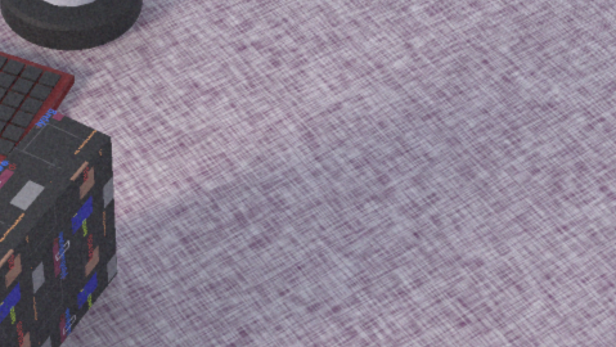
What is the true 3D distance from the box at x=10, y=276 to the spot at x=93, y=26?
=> Straight line: 0.42 metres.
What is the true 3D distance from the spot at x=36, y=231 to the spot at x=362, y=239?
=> Straight line: 0.35 metres.
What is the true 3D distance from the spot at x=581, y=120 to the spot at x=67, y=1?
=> Straight line: 0.52 metres.
